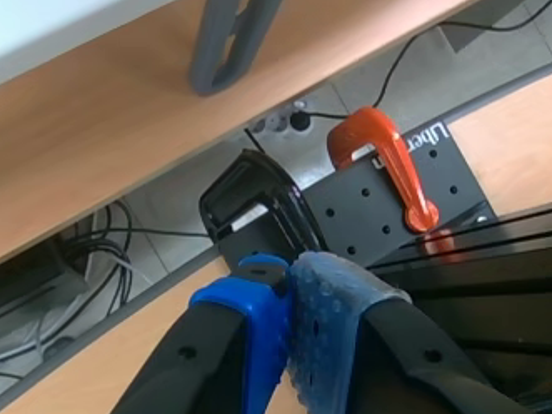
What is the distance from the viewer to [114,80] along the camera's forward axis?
0.463 m

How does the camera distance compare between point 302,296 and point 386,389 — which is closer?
point 386,389

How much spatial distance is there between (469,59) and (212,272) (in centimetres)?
106.4

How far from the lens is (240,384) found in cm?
10.4

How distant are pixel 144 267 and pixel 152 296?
741 millimetres

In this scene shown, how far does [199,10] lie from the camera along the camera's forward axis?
48.4 centimetres

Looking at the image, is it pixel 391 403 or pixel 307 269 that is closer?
pixel 391 403

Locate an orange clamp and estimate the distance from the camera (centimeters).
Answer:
[392, 167], 47.0 centimeters

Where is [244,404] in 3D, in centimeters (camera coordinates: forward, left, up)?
(10.9, 0.5, -3.3)

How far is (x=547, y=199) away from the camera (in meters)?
0.512

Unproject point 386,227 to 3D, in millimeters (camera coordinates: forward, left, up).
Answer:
(475, -78, -16)

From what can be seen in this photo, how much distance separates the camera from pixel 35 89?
45.0cm

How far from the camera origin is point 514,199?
50.5cm

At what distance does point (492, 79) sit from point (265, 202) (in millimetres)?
1037

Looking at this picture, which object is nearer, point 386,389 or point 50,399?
point 386,389

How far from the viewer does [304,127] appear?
1.260m

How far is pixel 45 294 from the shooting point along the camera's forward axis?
657 millimetres

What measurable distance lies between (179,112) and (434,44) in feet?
3.230
